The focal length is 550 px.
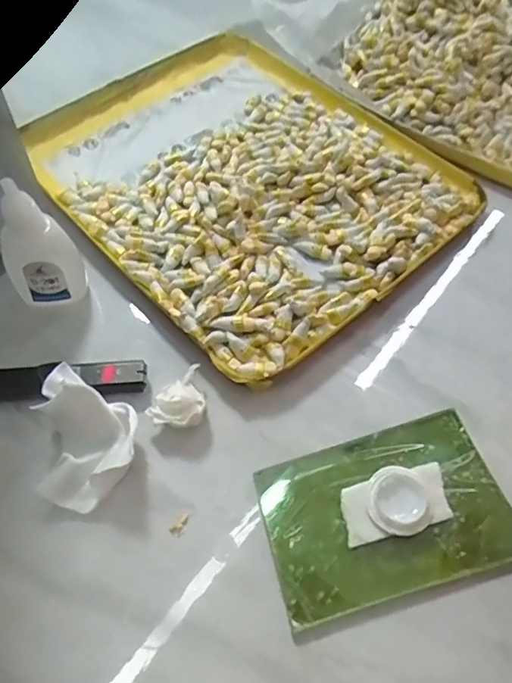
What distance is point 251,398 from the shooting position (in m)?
0.266

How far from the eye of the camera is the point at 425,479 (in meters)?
0.236

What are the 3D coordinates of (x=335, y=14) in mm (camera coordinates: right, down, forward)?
(59, -244, 407)

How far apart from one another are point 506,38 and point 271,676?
431 millimetres

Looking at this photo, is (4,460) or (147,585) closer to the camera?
(147,585)

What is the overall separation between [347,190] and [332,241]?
1.58 inches

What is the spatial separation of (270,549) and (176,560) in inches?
1.53

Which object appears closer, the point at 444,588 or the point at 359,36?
the point at 444,588

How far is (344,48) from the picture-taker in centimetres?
41.1

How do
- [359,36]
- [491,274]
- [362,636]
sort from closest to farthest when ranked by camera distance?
[362,636] → [491,274] → [359,36]

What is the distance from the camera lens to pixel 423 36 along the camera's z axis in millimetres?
392

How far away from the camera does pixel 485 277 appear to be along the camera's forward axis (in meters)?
0.306

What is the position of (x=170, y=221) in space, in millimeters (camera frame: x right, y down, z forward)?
(-49, -69, 316)

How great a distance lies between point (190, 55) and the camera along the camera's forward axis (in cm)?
41.4

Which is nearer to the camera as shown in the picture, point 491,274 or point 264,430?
point 264,430

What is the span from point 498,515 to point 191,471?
0.134 metres

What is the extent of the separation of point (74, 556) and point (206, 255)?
0.165 metres

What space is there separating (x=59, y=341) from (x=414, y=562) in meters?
0.201

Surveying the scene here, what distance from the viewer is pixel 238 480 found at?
0.242 meters

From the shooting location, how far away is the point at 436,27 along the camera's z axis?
0.396 meters

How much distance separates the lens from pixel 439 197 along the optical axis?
337mm

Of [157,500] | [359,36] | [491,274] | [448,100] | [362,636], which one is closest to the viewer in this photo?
[362,636]

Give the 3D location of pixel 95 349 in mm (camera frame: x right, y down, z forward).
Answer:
(-84, 4, 285)
